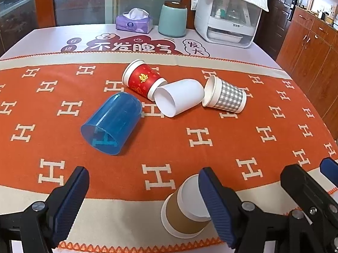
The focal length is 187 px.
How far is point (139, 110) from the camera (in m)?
0.334
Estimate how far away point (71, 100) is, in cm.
39.1
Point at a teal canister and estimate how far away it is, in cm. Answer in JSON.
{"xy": [173, 19], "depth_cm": 63.8}
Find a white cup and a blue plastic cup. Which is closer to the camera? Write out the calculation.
White cup: pixel (179, 101), depth ≈ 34.6 cm
Blue plastic cup: pixel (111, 124), depth ≈ 27.9 cm
Compare the depths: 27.9 < 34.6
Answer: blue plastic cup
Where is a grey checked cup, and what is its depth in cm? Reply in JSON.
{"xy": [225, 96], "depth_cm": 36.2}
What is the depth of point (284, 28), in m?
2.152
